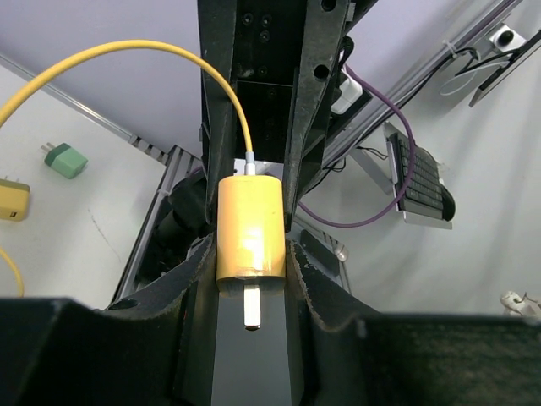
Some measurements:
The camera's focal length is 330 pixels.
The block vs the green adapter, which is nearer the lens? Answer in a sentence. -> In this photo, of the block and the green adapter, the one closer to the camera is the block.
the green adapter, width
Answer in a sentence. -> The true width of the green adapter is 4.3 cm.
